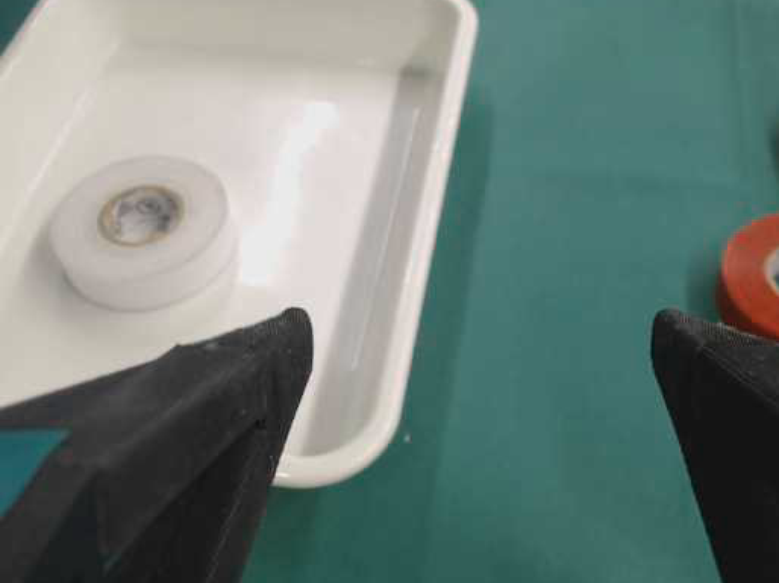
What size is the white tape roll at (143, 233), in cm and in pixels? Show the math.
Physical span ≈ 7.5 cm
Edges: (56, 254), (230, 212)
Span in pixels = √((230 − 56)² + (254 − 212)²) = 179 px
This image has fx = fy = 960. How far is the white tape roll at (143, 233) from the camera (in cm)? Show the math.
Distance = focal length × physical span / span in pixels = 960 × 7.5 / 179 = 40.2 cm
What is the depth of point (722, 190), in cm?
47.5
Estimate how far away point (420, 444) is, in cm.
38.3
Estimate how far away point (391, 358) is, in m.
0.36
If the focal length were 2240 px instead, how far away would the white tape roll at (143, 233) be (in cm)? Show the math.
Distance = focal length × physical span / span in pixels = 2240 × 7.5 / 179 = 93.9 cm
